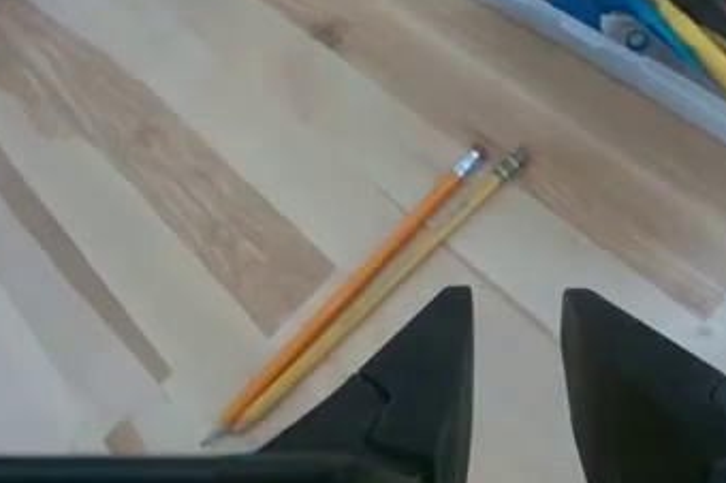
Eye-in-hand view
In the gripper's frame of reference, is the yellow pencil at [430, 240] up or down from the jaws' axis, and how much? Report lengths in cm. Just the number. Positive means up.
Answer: -8.3
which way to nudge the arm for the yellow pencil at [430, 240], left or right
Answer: left
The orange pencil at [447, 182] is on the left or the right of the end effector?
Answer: left
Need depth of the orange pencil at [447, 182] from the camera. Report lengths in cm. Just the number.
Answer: 34.7
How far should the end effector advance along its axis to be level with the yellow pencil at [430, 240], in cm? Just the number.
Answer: 21.2
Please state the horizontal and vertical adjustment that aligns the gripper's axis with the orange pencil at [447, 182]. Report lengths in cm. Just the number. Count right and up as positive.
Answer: (-1.3, -6.0)
